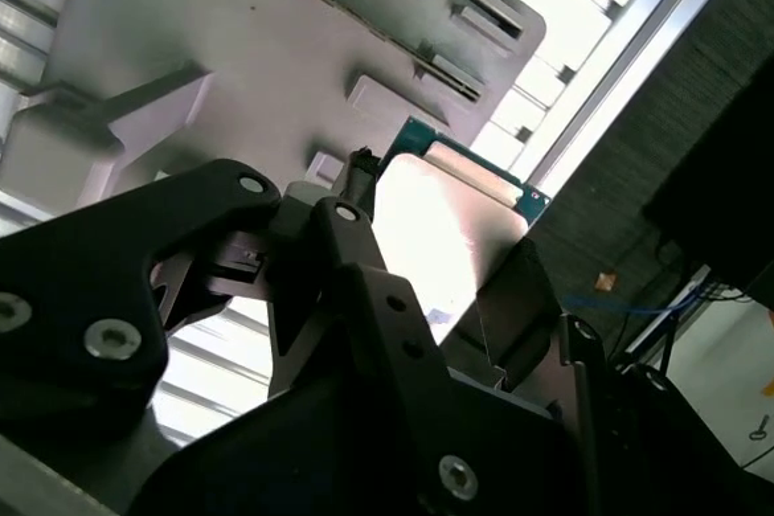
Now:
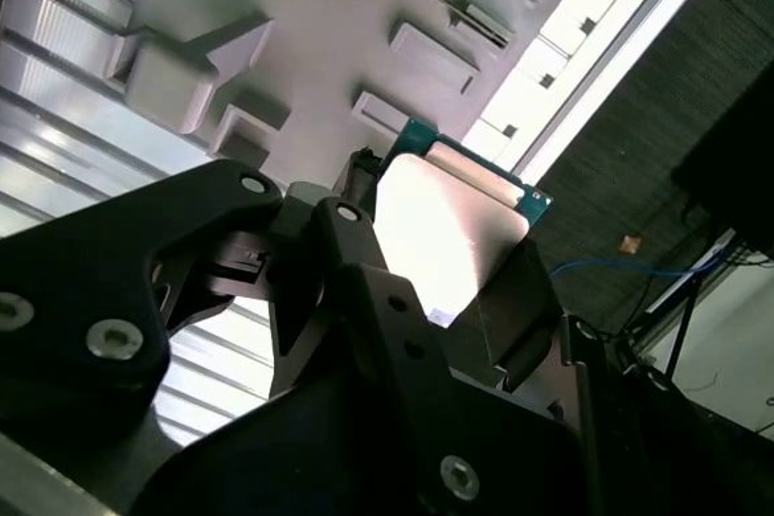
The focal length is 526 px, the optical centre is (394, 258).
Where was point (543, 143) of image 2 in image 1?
hidden
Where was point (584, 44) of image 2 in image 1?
[563, 94]
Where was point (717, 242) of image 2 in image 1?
[693, 279]
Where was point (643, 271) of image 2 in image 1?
[620, 309]
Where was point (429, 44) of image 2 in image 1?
[391, 98]
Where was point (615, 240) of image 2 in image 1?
[591, 278]
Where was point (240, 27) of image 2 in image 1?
[166, 84]
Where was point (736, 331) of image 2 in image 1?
[715, 366]
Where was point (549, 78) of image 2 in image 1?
[526, 132]
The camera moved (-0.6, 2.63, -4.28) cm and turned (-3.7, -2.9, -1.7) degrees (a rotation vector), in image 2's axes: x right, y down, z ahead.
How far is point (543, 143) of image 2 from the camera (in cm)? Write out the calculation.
Same point in image 1: hidden, so can't triangulate
Depth by eye ≈ 36.0 cm
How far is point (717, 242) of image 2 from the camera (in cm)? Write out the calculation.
Same point in image 1: (693, 279)
Lens distortion: small
Without the rotation = (693, 279) rotated by (3.7, 2.9, 1.7) degrees = (729, 255)
Shift in y = 255 − 242 = 13 px
Pixels from centre = 255 − 258 = -3 px
Depth = (focal length × move down − pixels from centre × move ahead) / shift = (526 × 2.63 − (-3) × (-4.28)) / 13 = (1383.38 − 12.84) / 13 = 1370.54 / 13 = 105.4 cm
